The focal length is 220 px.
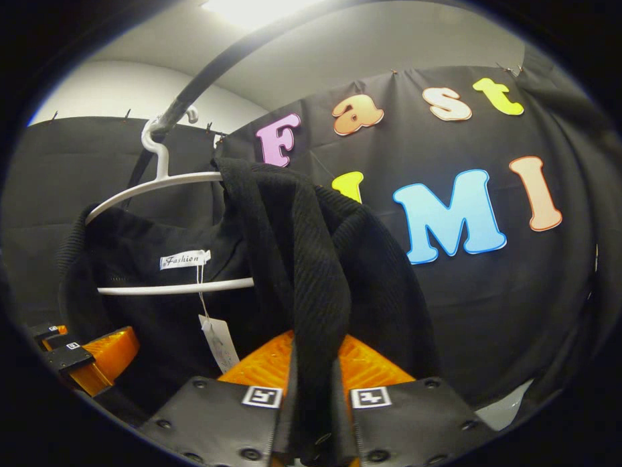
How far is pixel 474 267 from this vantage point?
533 mm

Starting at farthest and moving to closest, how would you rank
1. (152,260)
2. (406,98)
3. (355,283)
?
(406,98) → (152,260) → (355,283)

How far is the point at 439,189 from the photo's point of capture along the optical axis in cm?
60.6

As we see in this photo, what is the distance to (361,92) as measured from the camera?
762 millimetres

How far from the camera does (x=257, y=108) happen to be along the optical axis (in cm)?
208.0

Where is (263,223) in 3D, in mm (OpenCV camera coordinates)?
(-29, -7, 130)

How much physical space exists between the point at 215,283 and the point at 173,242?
3.07 inches

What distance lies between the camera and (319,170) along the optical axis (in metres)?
0.824

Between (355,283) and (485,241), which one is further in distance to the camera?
(485,241)

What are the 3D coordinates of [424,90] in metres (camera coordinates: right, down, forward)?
(0.471, -0.697, 0.621)

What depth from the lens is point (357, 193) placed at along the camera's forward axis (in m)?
0.749

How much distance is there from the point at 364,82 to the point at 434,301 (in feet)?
3.597

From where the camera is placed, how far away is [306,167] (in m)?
0.853

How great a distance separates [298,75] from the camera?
1.547 m

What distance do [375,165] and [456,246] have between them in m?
0.427

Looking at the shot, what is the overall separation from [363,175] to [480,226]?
0.457 meters

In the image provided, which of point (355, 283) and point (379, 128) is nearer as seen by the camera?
point (355, 283)
